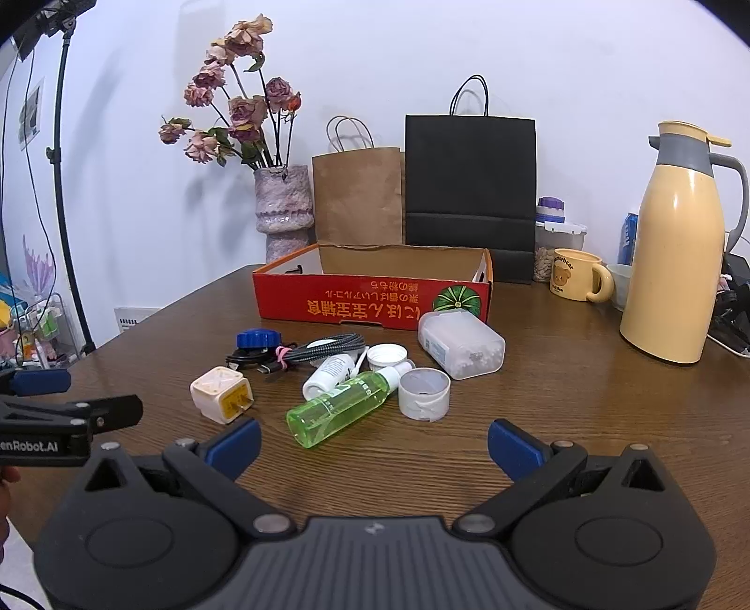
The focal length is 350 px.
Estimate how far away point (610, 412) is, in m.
0.273
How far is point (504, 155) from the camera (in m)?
0.557
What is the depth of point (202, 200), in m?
0.868
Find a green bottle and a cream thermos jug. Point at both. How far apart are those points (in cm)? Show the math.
Green bottle: at (352, 399), depth ≈ 27.1 cm
Cream thermos jug: at (668, 312), depth ≈ 32.3 cm
Gap across the image ≈ 39.4 cm
Depth gap = 32.3 - 27.1 = 5.2 cm
Straight-line distance = √(gap across the image² + depth gap²) = √(39.4² + 5.2²) = 39.7 cm
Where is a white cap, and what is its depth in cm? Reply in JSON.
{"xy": [392, 373], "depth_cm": 31.0}
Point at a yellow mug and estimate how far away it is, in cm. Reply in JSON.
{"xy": [576, 270], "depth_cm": 53.0}
